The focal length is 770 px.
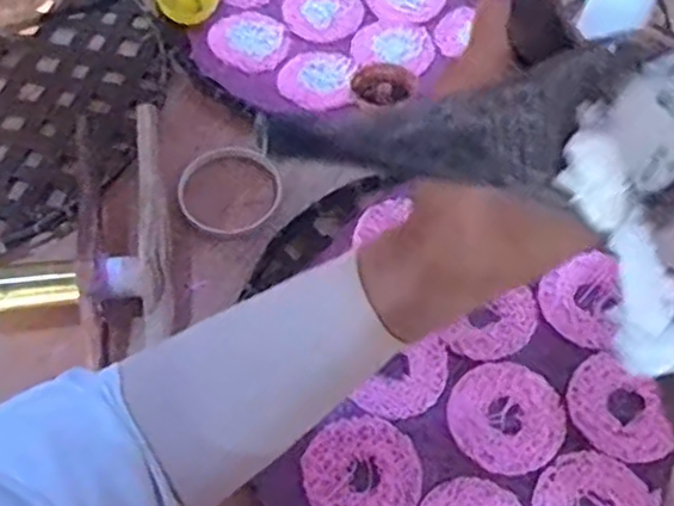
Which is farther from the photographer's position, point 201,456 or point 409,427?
point 409,427

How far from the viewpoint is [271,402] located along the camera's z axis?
36.1 cm

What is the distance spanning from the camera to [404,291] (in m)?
0.315

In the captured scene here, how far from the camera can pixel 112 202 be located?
664 millimetres

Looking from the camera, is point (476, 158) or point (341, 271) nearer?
point (476, 158)

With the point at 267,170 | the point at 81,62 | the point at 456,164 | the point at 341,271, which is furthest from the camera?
the point at 81,62

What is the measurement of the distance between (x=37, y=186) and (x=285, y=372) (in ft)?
1.320

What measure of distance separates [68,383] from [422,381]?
28.4cm

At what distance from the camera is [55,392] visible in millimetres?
367

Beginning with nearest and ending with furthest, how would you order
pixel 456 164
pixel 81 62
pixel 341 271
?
pixel 456 164 → pixel 341 271 → pixel 81 62

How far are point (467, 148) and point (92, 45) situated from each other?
0.622 meters

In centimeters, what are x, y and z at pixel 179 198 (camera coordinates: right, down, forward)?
(-13.6, -4.7, 66.0)

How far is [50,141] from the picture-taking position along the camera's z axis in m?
0.692

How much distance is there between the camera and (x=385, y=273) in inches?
12.55

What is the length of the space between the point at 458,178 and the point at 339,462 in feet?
1.141

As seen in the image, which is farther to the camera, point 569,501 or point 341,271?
point 569,501

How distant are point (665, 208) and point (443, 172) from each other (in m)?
0.097

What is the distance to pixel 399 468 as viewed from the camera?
54.0 cm

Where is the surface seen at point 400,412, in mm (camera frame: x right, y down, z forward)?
(46, 117, 562)

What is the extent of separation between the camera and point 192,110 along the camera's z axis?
2.373ft

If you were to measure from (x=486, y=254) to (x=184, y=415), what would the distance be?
17.1 centimetres

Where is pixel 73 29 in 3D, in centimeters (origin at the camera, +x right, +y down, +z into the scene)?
(-27.0, -22.9, 77.8)

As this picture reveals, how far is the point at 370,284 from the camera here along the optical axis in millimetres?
323
